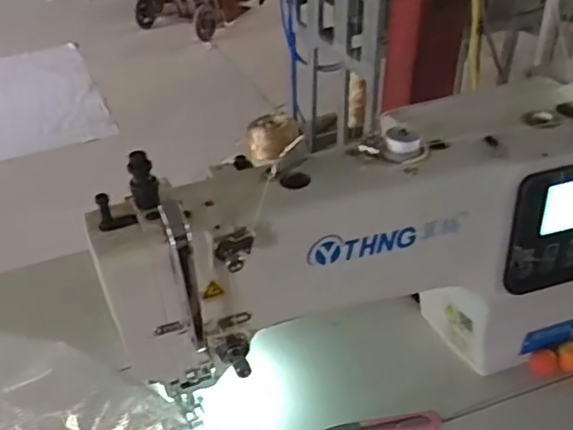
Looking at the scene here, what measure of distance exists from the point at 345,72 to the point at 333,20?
0.15 meters

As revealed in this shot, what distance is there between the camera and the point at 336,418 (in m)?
0.63

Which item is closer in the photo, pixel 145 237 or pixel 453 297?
pixel 145 237

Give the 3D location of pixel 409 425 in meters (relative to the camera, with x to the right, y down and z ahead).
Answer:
(0.105, 0.183, 0.508)

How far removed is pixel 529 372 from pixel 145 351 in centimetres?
35.9

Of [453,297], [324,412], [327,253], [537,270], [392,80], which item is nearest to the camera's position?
[327,253]

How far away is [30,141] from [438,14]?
6.635 feet

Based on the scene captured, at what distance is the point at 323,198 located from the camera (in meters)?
0.46

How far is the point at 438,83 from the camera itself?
3.842ft

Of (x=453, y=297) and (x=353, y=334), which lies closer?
(x=453, y=297)

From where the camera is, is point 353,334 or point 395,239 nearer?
point 395,239

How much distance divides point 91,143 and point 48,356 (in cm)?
207.2

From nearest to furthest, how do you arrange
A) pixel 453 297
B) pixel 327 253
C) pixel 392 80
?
pixel 327 253 < pixel 453 297 < pixel 392 80

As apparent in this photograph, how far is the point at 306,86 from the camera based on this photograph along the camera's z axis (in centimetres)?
217.9

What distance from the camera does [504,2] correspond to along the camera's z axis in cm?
118.6

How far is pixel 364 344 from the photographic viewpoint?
25.78 inches

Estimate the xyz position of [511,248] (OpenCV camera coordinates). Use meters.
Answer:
(0.169, 0.030, 0.477)

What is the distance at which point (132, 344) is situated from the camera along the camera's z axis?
41.4 cm

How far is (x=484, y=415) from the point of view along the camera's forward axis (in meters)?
0.59

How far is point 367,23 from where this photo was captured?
171.8cm

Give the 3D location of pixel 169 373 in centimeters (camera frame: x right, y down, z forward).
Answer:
(-9.3, 12.6, 45.8)

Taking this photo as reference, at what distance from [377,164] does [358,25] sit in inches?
54.92

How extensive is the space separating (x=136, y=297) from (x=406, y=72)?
2.962ft
